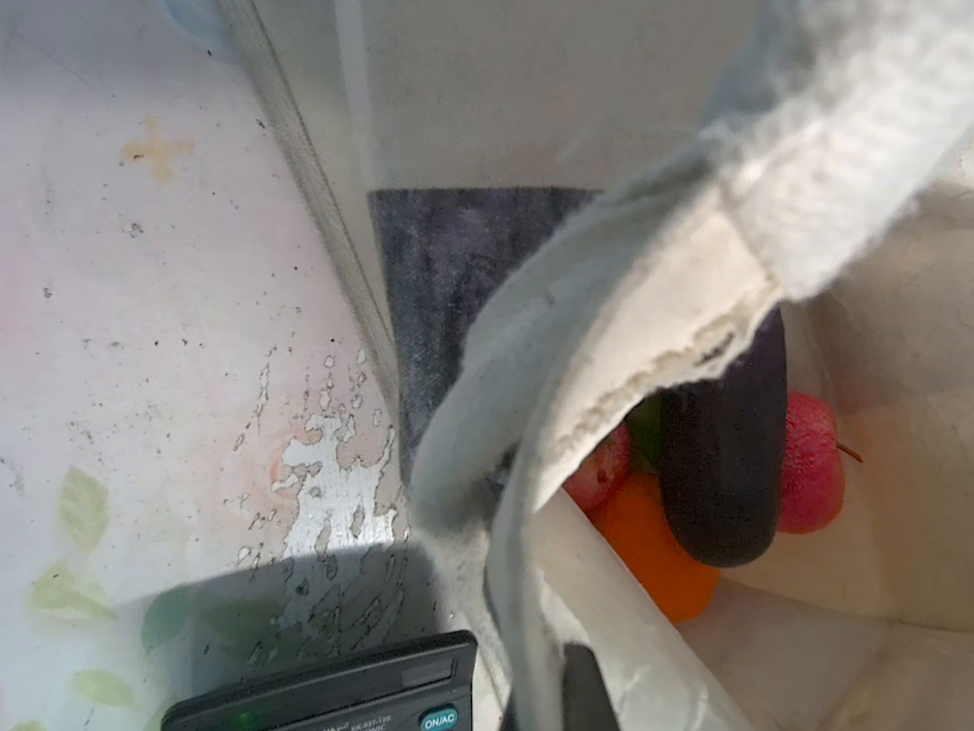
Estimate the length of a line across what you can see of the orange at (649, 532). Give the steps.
True size ≈ 6.3 cm
Endpoints: (617, 491), (706, 605)
Size in pixels = √((706 − 617)² + (605 − 491)²) = 145 px
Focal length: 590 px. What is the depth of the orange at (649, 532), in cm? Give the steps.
Distance from the camera = focal length × true size ÷ size in pixels = 590 × 6.3 ÷ 145 = 25.6 cm
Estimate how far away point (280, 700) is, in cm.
23.8
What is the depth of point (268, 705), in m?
0.237
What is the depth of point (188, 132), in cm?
23.7
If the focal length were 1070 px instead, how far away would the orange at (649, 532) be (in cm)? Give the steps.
Distance from the camera = focal length × true size ÷ size in pixels = 1070 × 6.3 ÷ 145 = 46.5 cm
